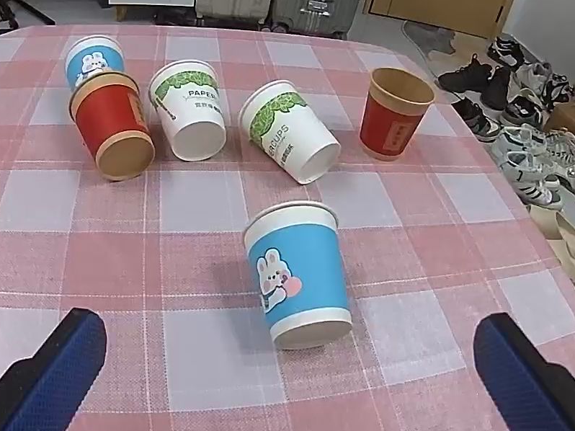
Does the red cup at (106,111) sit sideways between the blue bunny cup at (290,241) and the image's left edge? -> Yes
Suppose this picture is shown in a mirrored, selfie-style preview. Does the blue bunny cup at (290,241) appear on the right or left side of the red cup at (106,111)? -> Left
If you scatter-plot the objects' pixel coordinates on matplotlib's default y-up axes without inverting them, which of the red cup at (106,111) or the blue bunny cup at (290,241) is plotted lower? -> The red cup
